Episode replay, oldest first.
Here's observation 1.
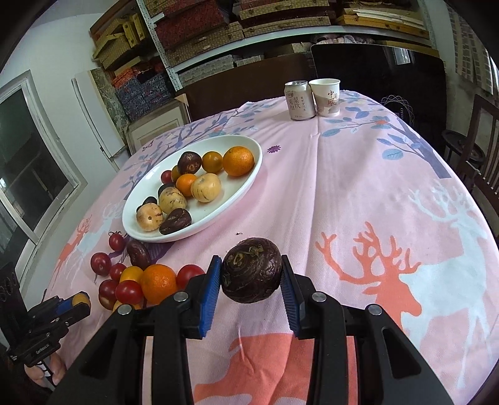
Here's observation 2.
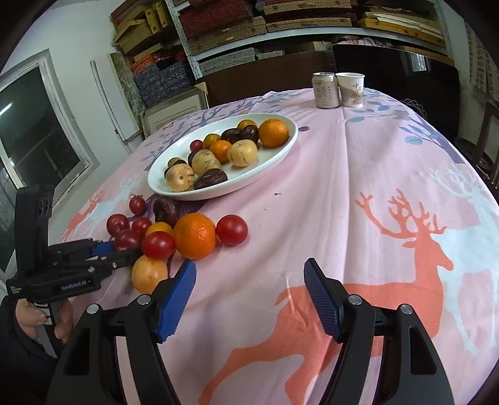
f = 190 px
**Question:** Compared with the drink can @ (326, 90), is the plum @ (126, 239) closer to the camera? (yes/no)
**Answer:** yes

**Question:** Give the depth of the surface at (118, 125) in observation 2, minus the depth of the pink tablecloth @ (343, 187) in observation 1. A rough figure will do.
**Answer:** 95 cm

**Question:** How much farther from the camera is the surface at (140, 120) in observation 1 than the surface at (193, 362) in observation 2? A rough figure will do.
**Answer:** 112 cm

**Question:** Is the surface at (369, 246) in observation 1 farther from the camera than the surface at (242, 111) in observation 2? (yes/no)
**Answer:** no

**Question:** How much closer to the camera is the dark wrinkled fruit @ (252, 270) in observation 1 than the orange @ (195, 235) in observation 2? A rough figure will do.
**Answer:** 6 cm

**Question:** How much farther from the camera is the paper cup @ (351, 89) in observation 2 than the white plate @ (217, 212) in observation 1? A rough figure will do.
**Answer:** 13 cm

